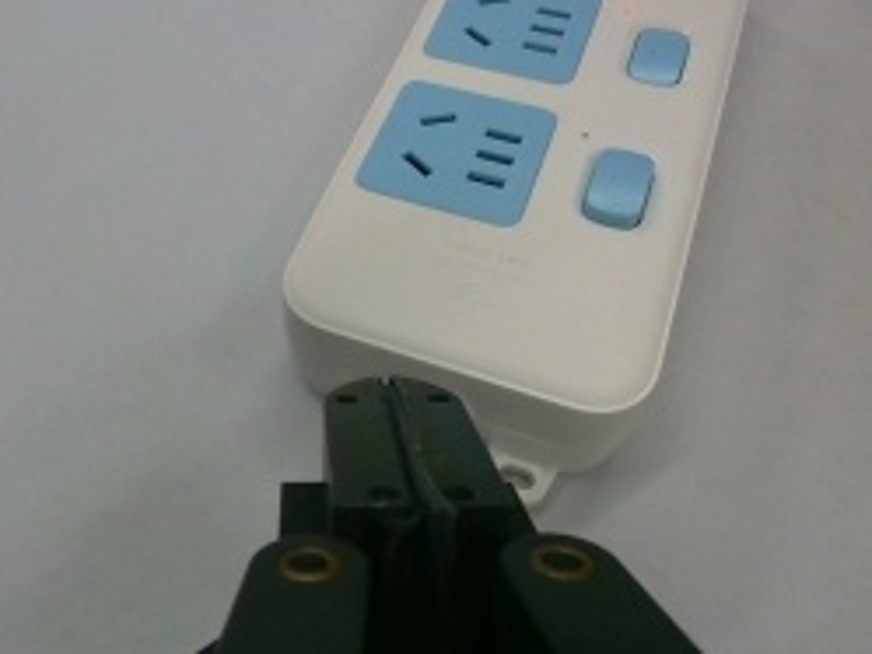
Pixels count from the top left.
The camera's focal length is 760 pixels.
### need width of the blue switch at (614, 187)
That'd be about 0.5 inches.

